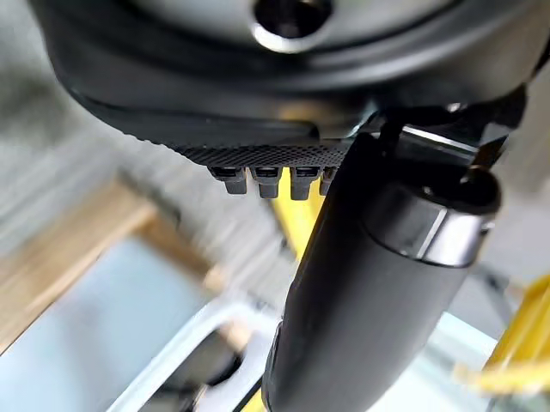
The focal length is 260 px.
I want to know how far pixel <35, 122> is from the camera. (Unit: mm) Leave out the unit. 505
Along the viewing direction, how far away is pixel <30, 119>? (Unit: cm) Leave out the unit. 49.7
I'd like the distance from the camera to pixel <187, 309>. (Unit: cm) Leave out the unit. 39.8
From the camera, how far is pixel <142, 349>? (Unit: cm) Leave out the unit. 38.0
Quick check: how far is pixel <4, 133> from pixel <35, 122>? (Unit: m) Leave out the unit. 0.054
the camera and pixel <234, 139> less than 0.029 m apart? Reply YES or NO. NO.
